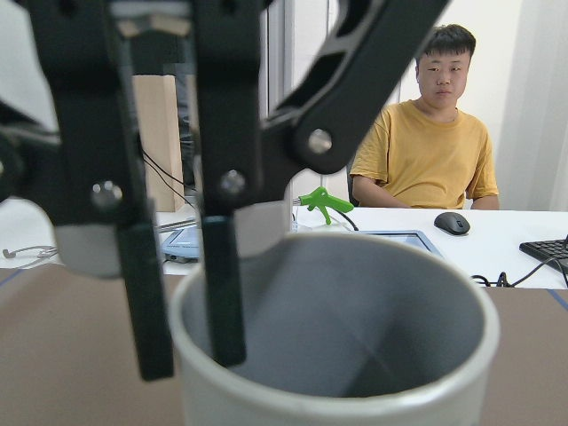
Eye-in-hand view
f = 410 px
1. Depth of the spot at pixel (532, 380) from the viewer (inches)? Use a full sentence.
The camera is separated from the spot at pixel (532, 380) by 16.4 inches.
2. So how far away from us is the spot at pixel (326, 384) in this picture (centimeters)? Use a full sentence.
The spot at pixel (326, 384) appears at a camera distance of 15.7 centimeters.
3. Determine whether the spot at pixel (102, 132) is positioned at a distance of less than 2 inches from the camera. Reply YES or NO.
NO
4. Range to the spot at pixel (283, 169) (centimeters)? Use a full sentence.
The camera is separated from the spot at pixel (283, 169) by 10.1 centimeters.
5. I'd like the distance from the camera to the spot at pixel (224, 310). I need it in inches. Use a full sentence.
The spot at pixel (224, 310) has a depth from the camera of 4.0 inches.
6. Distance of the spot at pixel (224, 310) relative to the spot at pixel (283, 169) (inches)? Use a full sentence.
The estimated distance from the spot at pixel (224, 310) to the spot at pixel (283, 169) is 1.5 inches.
